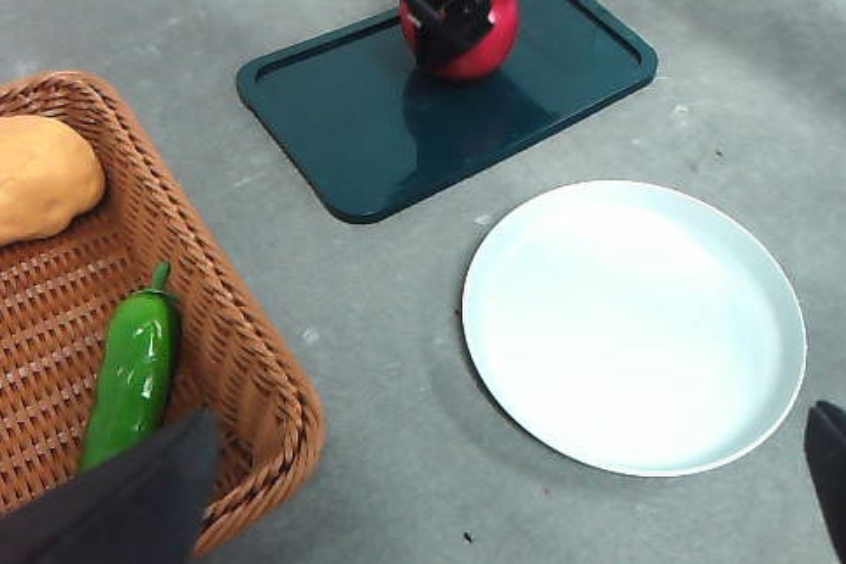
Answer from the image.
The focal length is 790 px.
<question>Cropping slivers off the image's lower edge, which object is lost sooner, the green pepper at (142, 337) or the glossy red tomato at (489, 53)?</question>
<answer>the green pepper</answer>
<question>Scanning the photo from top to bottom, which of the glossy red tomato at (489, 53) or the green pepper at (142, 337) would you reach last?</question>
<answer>the green pepper</answer>
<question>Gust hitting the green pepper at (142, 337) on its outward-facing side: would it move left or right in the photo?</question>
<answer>right</answer>
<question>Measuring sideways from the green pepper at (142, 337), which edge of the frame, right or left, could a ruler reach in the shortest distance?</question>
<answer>left</answer>
